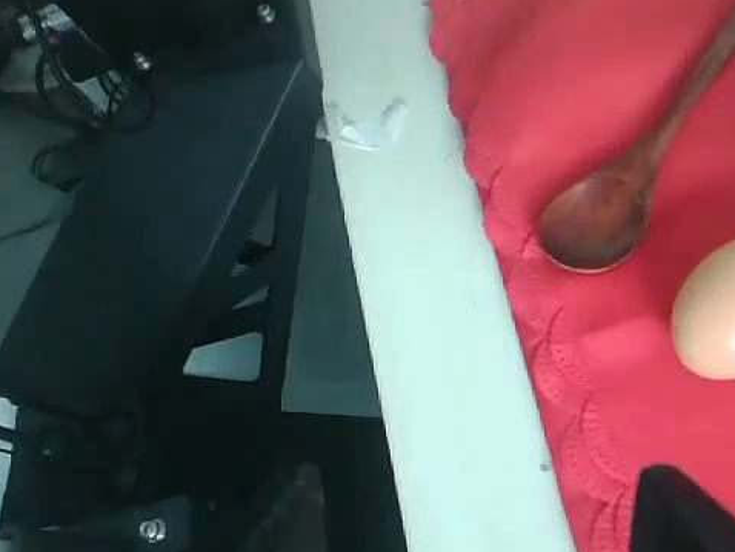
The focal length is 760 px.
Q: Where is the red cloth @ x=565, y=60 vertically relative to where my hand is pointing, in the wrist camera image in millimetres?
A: Aligning the fingers with the red cloth, as seen in the wrist camera, takes a vertical move of 58 mm up.
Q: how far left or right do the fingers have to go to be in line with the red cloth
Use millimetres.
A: The TCP must translate sideways to align with the red cloth, by 43 mm right.
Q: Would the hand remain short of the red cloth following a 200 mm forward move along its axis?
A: Yes
